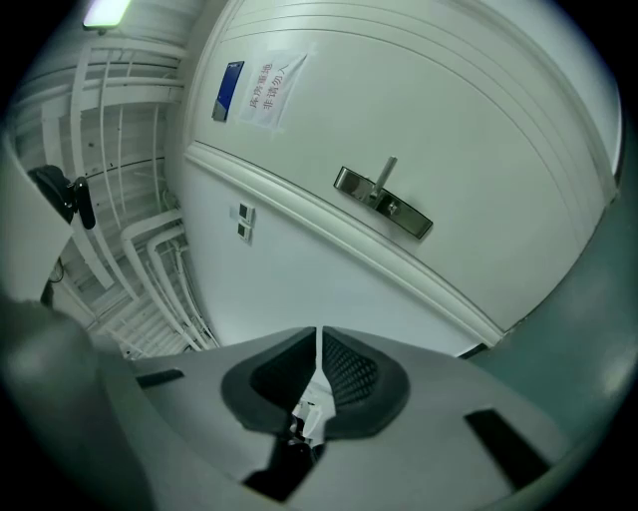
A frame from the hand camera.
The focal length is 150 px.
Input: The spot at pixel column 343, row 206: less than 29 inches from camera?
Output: Yes.
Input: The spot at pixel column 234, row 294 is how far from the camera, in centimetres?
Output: 106.9 centimetres.
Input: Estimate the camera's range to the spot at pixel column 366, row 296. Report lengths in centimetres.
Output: 61.4 centimetres.
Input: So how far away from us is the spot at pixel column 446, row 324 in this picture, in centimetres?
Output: 52.5 centimetres.
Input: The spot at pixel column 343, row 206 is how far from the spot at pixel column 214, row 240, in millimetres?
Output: 859 millimetres.
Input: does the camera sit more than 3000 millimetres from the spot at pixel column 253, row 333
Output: No.
